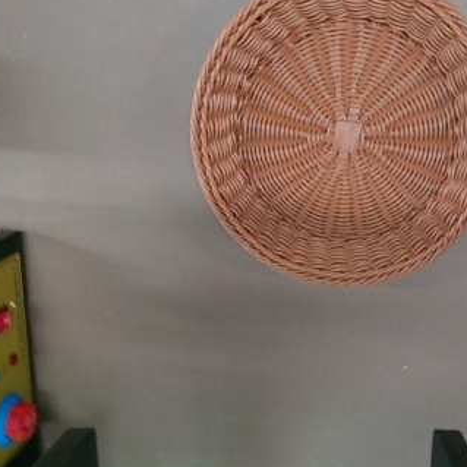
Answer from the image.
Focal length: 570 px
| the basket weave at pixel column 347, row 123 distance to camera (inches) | 22.3 |
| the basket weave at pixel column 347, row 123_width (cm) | 29.1 |
